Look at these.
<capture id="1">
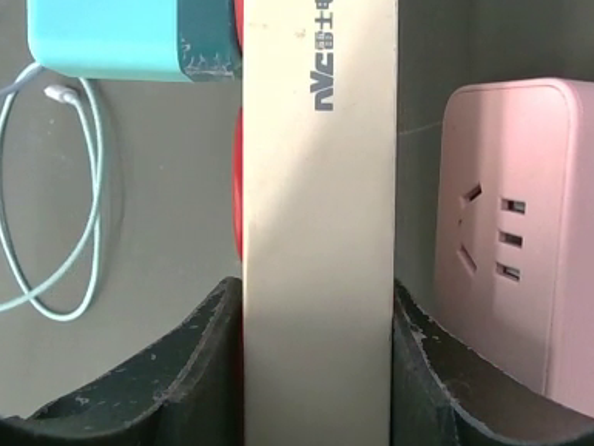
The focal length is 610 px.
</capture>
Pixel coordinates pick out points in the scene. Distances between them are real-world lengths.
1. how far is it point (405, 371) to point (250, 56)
6.2 cm
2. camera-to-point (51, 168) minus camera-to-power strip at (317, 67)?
21.1 cm
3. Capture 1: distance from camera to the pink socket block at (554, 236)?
10.5 cm
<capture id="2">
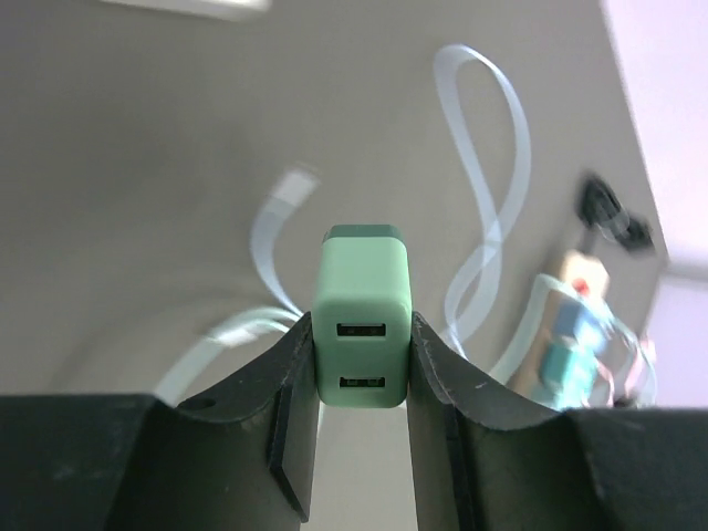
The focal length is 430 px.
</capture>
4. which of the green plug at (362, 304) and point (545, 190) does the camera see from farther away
Point (545, 190)
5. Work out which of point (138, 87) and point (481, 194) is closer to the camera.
Point (138, 87)
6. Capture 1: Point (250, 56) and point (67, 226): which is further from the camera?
Point (67, 226)
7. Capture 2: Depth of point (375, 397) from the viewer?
12.4 cm
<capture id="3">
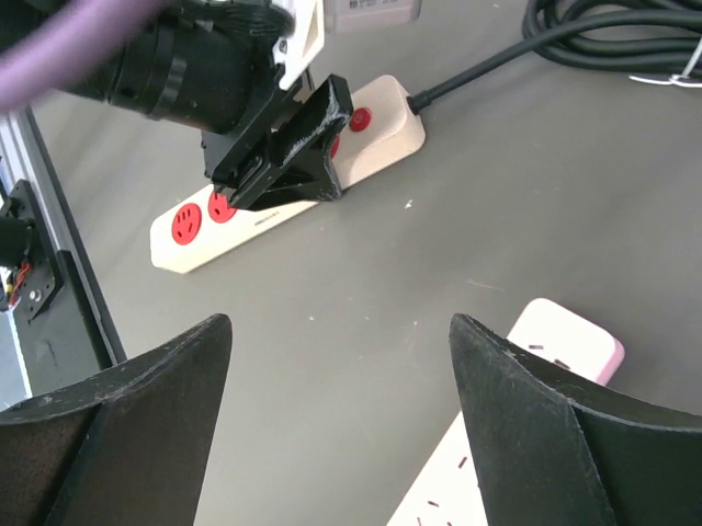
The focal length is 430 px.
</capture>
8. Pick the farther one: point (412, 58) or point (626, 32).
Point (412, 58)
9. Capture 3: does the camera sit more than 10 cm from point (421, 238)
Yep
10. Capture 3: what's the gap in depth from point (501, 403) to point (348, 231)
20.6 cm
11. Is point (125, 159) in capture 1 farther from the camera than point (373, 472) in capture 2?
Nope
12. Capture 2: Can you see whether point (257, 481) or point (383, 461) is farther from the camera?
Point (383, 461)
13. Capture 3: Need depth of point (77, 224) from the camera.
50.2 cm
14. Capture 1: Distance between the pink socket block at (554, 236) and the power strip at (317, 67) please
5.2 cm
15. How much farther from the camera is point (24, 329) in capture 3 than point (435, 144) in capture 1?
35.3 cm
